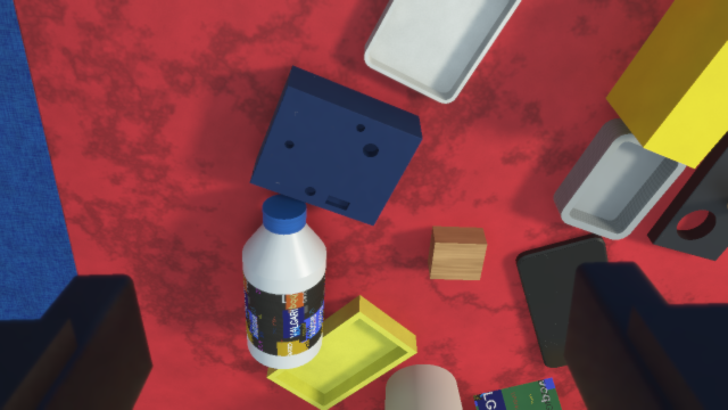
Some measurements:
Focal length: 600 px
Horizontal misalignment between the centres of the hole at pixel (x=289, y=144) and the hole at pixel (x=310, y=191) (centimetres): 4 cm
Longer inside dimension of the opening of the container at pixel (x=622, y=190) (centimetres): 7 cm
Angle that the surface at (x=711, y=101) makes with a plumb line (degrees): 90°
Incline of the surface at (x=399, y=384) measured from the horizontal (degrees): 86°
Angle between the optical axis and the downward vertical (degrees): 36°
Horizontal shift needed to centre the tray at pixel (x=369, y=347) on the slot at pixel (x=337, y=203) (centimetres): 18 cm
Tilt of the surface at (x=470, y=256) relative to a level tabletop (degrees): 0°
